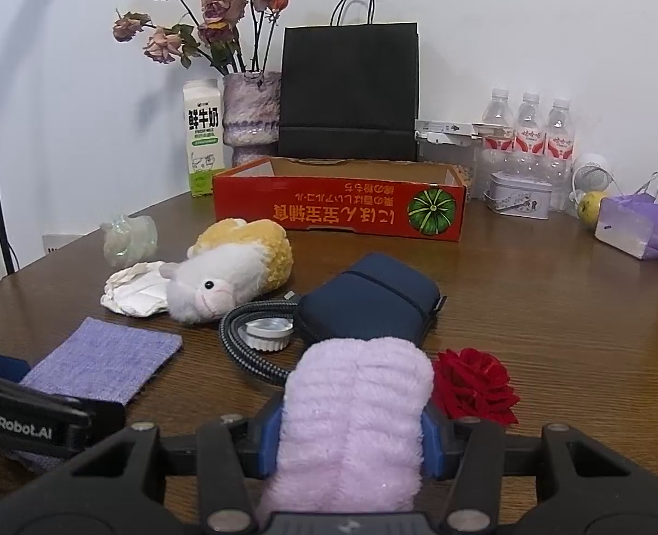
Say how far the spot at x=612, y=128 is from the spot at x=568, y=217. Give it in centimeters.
about 23.3 cm
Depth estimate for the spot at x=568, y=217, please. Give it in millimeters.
about 665 mm
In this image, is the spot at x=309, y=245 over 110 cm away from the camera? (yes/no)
no
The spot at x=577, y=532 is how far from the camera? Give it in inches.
about 1.7 in
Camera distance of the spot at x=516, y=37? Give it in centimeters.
about 65.1 cm
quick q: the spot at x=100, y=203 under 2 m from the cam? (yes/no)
yes
